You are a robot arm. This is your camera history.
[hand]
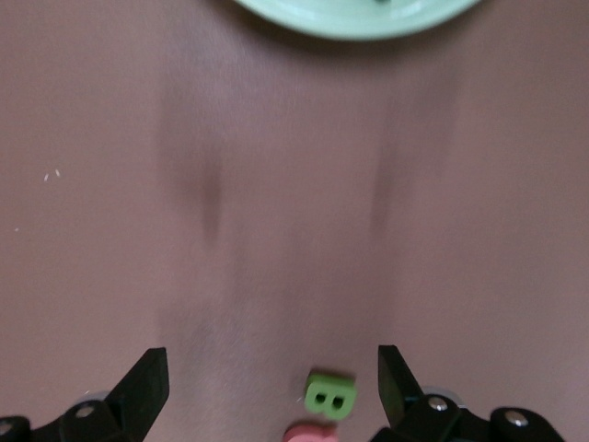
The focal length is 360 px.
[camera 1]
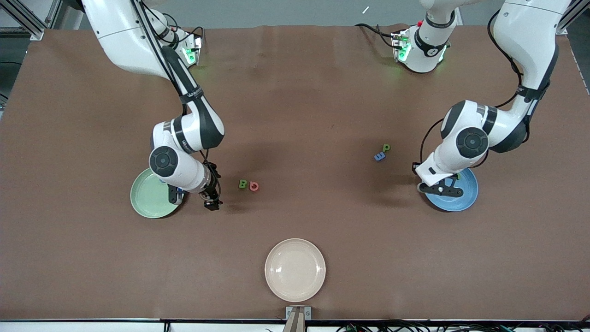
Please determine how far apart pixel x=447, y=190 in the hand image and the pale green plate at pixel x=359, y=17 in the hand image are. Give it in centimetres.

~10.5cm

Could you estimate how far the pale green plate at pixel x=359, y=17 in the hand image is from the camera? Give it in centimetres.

~16.5cm

